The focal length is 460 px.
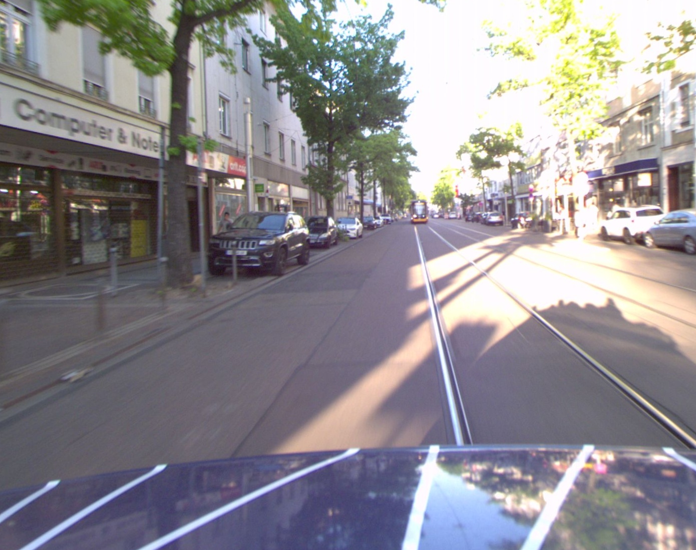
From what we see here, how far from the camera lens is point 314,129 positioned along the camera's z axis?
95.0 ft

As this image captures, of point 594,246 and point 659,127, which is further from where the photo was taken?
point 659,127

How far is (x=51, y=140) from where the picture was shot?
10.3m

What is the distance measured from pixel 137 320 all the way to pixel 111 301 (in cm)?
179

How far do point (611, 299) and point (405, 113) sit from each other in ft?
66.0

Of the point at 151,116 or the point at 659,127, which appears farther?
the point at 659,127

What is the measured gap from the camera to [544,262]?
13046 mm

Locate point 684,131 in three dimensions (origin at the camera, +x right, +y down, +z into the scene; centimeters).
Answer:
(1711, -712, 1962)

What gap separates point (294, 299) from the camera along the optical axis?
32.4 ft

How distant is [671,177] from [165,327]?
80.9 ft

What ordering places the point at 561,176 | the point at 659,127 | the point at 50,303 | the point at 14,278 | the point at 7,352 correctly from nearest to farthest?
the point at 7,352
the point at 50,303
the point at 14,278
the point at 659,127
the point at 561,176

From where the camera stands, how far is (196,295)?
34.5 ft

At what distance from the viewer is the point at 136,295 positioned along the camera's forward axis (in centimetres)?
1112

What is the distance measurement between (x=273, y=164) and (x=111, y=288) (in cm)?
1972

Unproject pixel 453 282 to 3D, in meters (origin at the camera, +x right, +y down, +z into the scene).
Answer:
(2.56, 0.18, 10.54)

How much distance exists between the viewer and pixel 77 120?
35.9 feet

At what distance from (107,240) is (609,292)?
14.6 meters

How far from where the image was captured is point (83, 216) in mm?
15143

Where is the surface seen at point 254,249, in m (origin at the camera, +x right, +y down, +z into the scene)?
(-2.24, -0.73, 12.45)

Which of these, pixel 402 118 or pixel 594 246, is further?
pixel 402 118

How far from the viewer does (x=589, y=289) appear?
8.56 metres

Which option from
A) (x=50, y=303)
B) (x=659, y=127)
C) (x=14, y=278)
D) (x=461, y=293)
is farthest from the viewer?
(x=659, y=127)

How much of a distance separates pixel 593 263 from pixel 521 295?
5.51 meters
